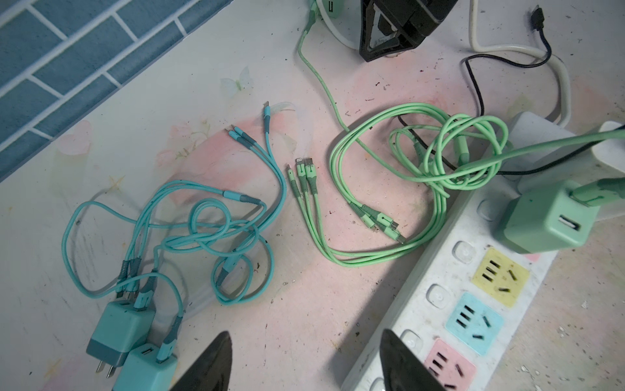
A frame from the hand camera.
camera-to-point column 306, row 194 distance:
9.6 inches
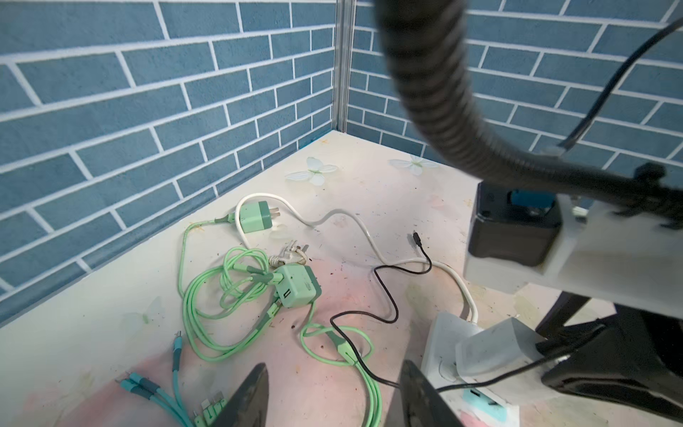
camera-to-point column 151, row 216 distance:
15.3 inches
